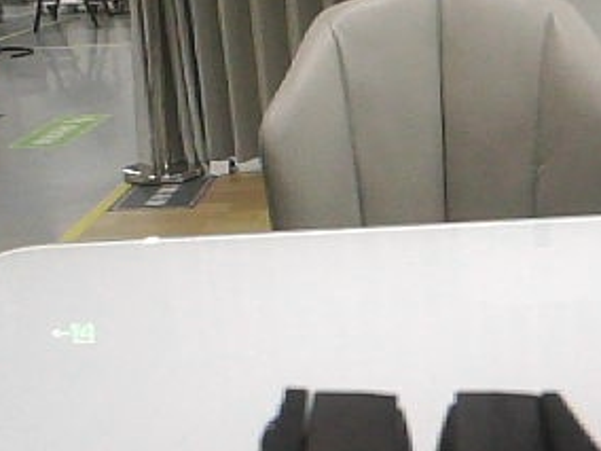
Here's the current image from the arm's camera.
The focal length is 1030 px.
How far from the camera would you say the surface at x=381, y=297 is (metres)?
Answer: 0.748 metres.
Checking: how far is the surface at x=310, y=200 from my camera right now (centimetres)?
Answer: 128.8 centimetres.
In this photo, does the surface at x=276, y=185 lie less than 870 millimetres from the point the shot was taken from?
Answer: No.
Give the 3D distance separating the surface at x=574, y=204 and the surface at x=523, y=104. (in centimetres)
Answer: 14.5 centimetres.
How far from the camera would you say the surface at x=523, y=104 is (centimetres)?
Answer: 131.0 centimetres.
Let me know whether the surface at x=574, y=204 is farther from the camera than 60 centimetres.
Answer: Yes.
